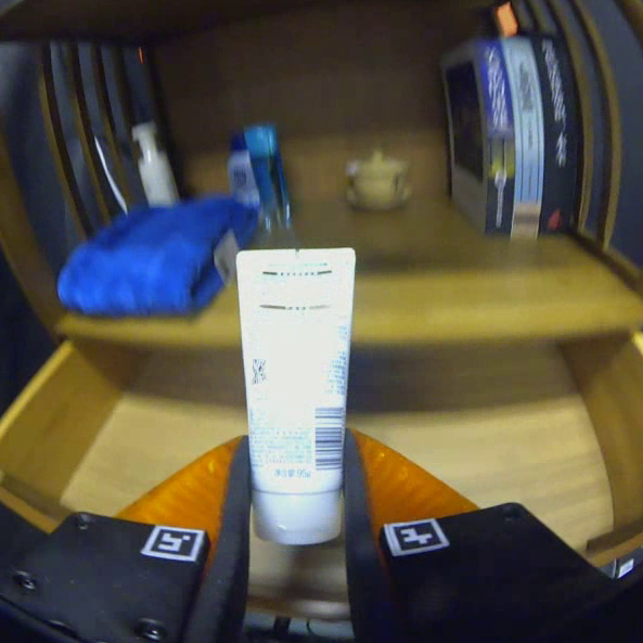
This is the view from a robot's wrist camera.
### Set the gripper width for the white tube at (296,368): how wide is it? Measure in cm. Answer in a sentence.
The real width of the white tube at (296,368) is roughly 3.4 cm.

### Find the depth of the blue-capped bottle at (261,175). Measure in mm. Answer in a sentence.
The range from the camera to the blue-capped bottle at (261,175) is 448 mm.

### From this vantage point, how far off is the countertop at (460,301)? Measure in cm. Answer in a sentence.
The distance between the lens and the countertop at (460,301) is 28.2 cm.

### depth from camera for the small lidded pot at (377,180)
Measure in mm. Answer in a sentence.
In this image, the depth of the small lidded pot at (377,180) is roughly 456 mm.

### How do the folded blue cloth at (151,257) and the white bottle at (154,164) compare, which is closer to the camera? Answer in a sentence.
Between the folded blue cloth at (151,257) and the white bottle at (154,164), the one that comes first in depth is the folded blue cloth.

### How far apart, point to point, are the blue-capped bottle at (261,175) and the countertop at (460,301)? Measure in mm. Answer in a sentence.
As the crow flies, the blue-capped bottle at (261,175) to the countertop at (460,301) is 313 mm.

